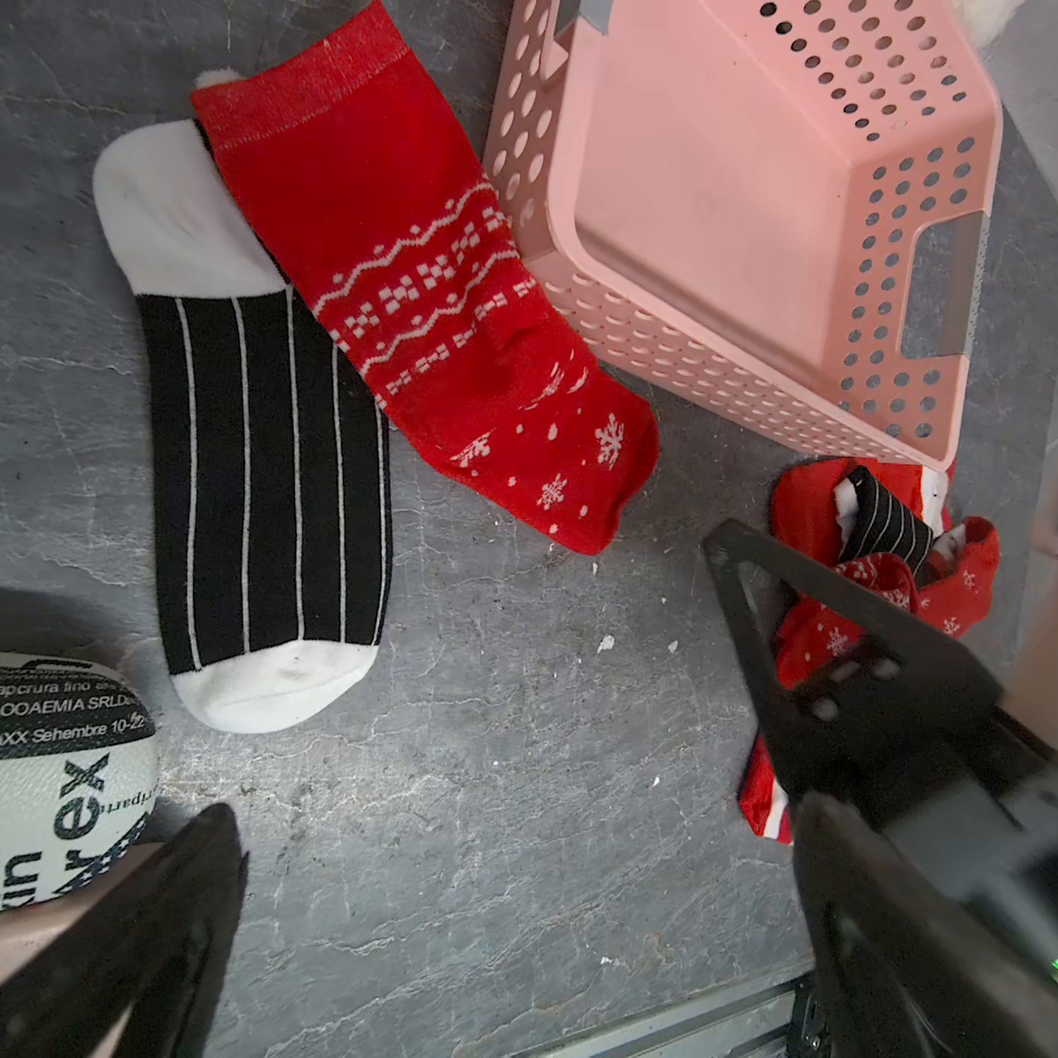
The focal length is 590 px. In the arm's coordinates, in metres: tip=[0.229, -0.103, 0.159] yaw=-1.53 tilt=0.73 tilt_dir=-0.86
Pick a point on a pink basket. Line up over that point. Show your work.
Pink basket: at (729, 152)
Spot straight below the gripper: (300, 649)
Offset right in the image ≈ 0.236 m
Offset up in the image ≈ 0.225 m
Image right, in the arm's axes = (cos(yaw), sin(yaw)) = (cos(-1.53), sin(-1.53)) = (0.041, -0.999)
Image up, in the arm's axes = (-sin(yaw), cos(yaw)) = (0.999, 0.041)
Move = offset right × image right + offset up × image up = 0.236 × (0.041, -0.999) + 0.225 × (0.999, 0.041) = (0.234, -0.227) m
New position = tip + move = (0.229, -0.103) + (0.234, -0.227) = (0.463, -0.330) m
Distance to move = √(0.234² + (-0.227)²) = 0.326 m
Already lined up (within 0.02 m)? 0.326 ≥ 0.02, so no
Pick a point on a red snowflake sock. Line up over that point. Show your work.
Red snowflake sock: at (347, 163)
Spot straight below the gripper: (300, 649)
Offset right in the image ≈ 0.016 m
Offset up in the image ≈ 0.152 m
Image right, in the arm's axes = (cos(yaw), sin(yaw)) = (cos(-1.53), sin(-1.53)) = (0.041, -0.999)
Image up, in the arm's axes = (-sin(yaw), cos(yaw)) = (0.999, 0.041)
Move = offset right × image right + offset up × image up = 0.016 × (0.041, -0.999) + 0.152 × (0.999, 0.041) = (0.153, -0.010) m
New position = tip + move = (0.229, -0.103) + (0.153, -0.010) = (0.382, -0.113) m
Distance to move = √(0.153² + (-0.010)²) = 0.153 m
Already lined up (within 0.02 m)? 0.153 ≥ 0.02, so no
